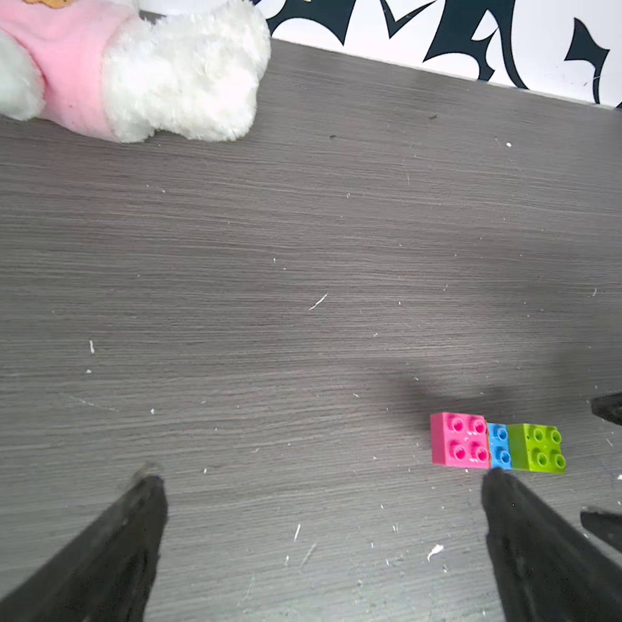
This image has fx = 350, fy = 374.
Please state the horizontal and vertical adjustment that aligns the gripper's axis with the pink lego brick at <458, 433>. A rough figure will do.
It's 10 cm right and 11 cm down.
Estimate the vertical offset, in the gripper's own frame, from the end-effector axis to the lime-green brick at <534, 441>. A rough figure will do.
The gripper should go 12 cm down.
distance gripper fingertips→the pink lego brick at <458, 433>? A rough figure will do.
Something like 19 cm.
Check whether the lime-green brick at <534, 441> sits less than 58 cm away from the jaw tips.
yes
